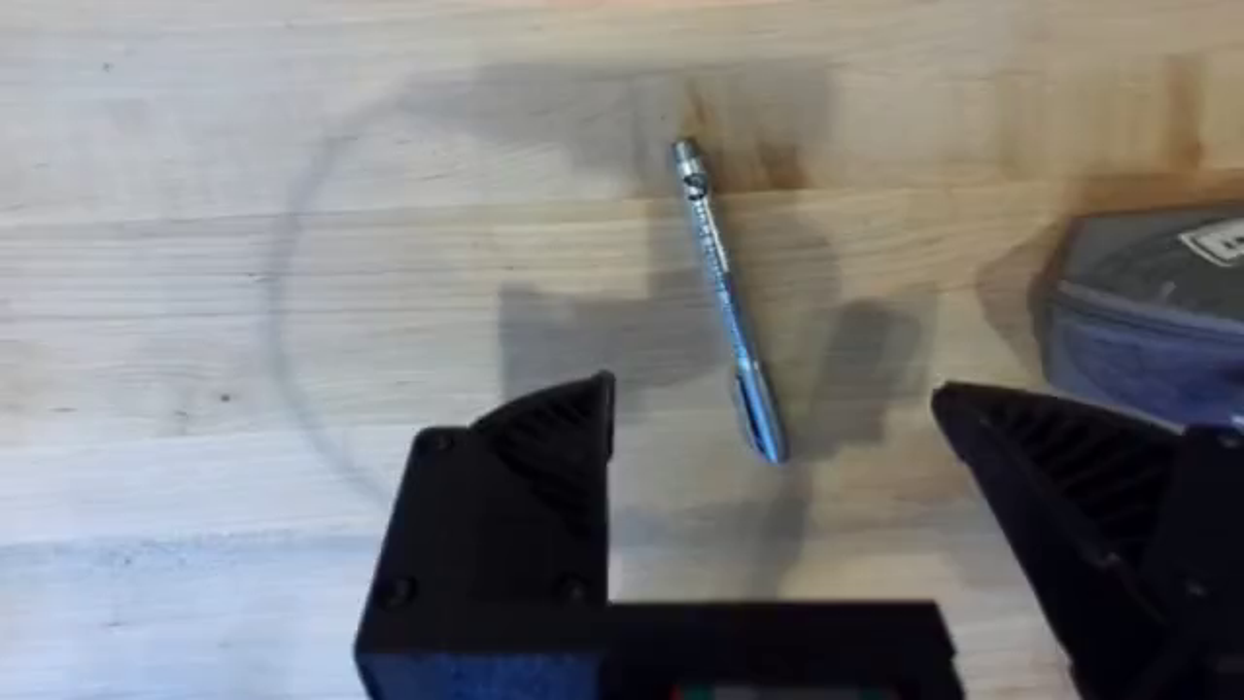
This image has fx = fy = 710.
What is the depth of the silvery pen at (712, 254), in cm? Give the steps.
Real size ≈ 14.3 cm
Endpoints: (679, 140), (775, 462)
Size in pixels = √((775 − 679)² + (462 − 140)²) = 336 px
Distance from the camera = focal length × real size ÷ size in pixels = 710 × 14.3 ÷ 336 = 30.2 cm
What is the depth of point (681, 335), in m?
0.304
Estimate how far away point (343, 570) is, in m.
0.321
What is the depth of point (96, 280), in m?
0.289
